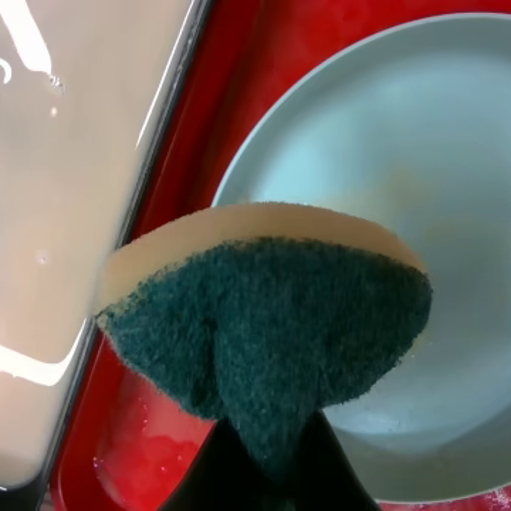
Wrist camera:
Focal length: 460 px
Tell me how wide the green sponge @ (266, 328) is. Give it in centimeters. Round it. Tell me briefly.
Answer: The green sponge @ (266, 328) is approximately 4 centimeters in width.
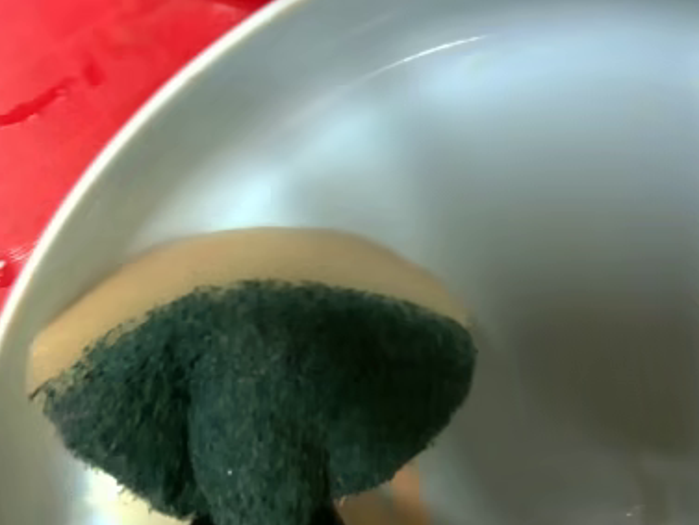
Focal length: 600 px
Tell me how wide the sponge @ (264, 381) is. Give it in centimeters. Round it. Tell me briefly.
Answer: The sponge @ (264, 381) is approximately 5 centimeters in width.
